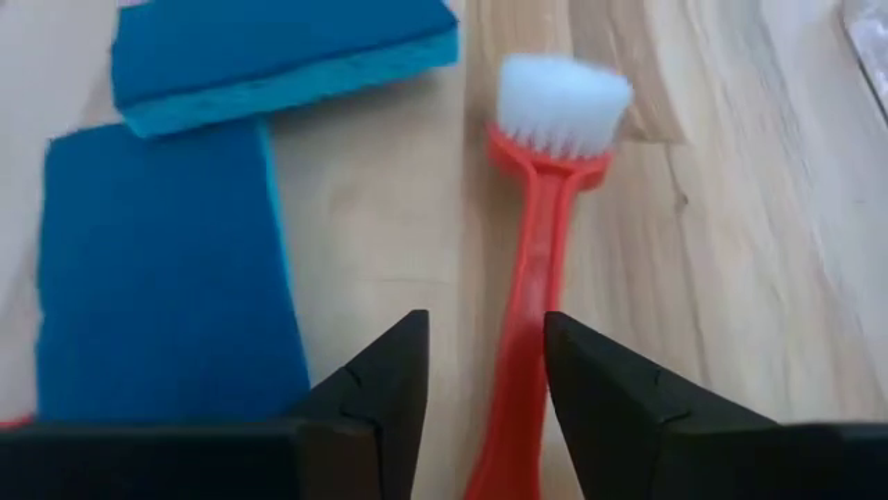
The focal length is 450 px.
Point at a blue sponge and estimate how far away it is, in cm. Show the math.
Pixel: (171, 346)
Endpoints: (39, 271), (286, 271)
Apparent size = 286 - 39 = 247 px
True size ≈ 6.8 cm
Distance from the camera = focal length · true size / apparent size = 450 · 6.8 / 247 = 12.4 cm
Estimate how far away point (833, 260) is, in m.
0.15
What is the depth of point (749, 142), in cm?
17.0
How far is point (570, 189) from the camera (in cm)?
13.7
